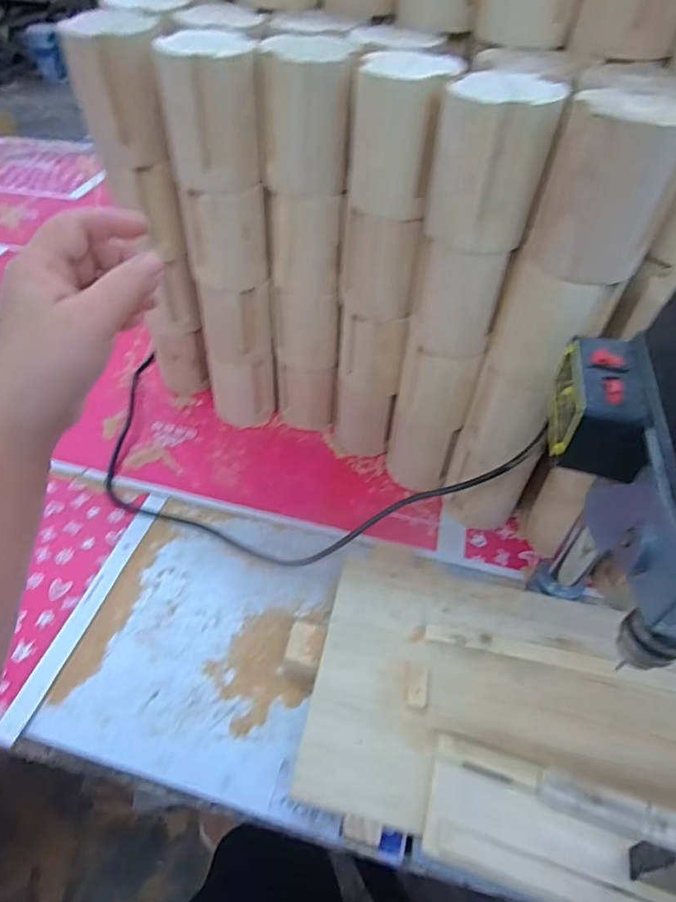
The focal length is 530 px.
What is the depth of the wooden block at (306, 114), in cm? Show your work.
Endpoints: (309, 35), (305, 196)
Actual size ≈ 13.5 cm
Size in pixels = √((309 - 305)² + (196 - 35)²) = 161 px
Depth = focal length · actual size / size in pixels = 530 · 13.5 / 161 = 44.4 cm
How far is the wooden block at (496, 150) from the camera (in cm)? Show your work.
Endpoints: (515, 72), (455, 248)
Actual size ≈ 13.5 cm
Size in pixels = √((515 - 455)² + (248 - 72)²) = 186 px
Depth = focal length · actual size / size in pixels = 530 · 13.5 / 186 = 38.5 cm
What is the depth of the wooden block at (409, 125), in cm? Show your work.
Endpoints: (415, 51), (369, 215)
Actual size ≈ 13.4 cm
Size in pixels = √((415 - 369)² + (215 - 51)²) = 170 px
Depth = focal length · actual size / size in pixels = 530 · 13.4 / 170 = 41.8 cm
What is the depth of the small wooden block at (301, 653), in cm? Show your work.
Endpoints: (311, 622), (297, 676)
Actual size ≈ 4.9 cm
Size in pixels = √((311 - 297)² + (676 - 622)²) = 56 px
Depth = focal length · actual size / size in pixels = 530 · 4.9 / 56 = 46.4 cm
